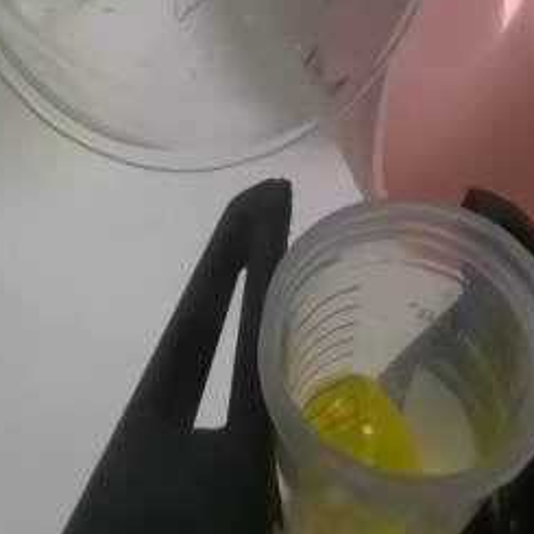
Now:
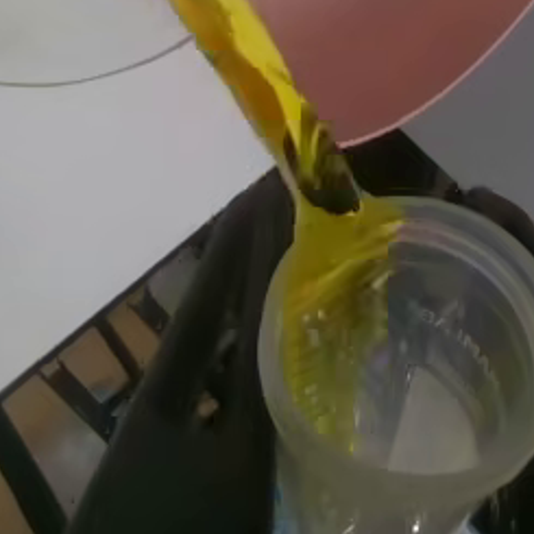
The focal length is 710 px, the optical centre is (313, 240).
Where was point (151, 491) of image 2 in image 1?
on the gripper
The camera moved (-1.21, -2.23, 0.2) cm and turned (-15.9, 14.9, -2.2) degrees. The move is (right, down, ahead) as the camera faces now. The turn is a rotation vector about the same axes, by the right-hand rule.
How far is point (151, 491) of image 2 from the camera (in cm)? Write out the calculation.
Match in image 1: it moves with the camera, so can't triangulate
Depth by eye ≈ 7.2 cm
